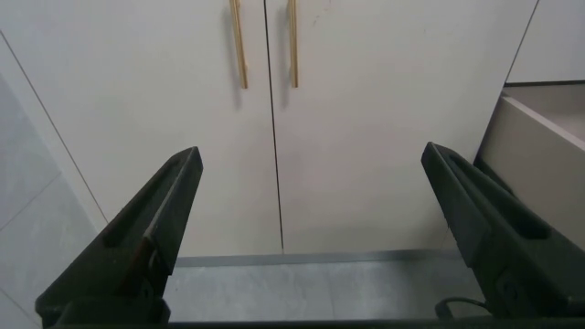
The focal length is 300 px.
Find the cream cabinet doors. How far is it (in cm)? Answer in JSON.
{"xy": [366, 137], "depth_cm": 59.3}
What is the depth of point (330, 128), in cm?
57.6
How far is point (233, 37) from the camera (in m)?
0.468
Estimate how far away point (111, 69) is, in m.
0.487
